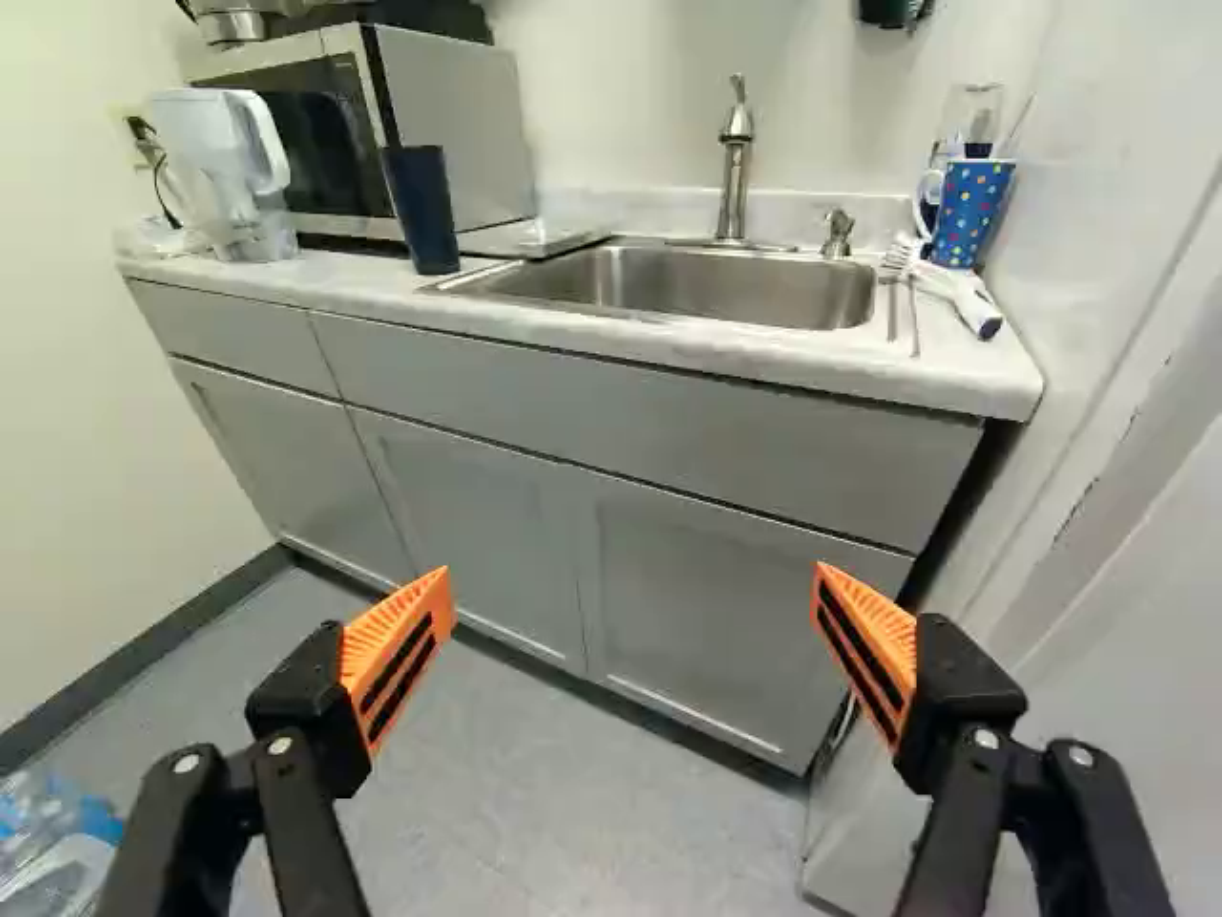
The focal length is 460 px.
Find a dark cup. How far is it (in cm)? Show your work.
Pixel: (413, 170)
Edges: (398, 213), (449, 205)
Apparent span = sqrt((449 - 398)**2 + (213 - 205)**2) = 52 px
True span ~ 7.3 cm
Distance from the camera = focal length * true span / apparent span = 460 * 7.3 / 52 = 64.6 cm
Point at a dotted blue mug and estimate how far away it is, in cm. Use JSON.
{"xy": [974, 186], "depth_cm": 61.8}
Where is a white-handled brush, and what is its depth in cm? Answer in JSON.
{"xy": [961, 287], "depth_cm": 50.3}
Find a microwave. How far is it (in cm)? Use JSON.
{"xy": [350, 86], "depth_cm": 67.7}
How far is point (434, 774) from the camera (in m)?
0.844
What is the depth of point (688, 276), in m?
0.861
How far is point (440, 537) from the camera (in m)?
0.898
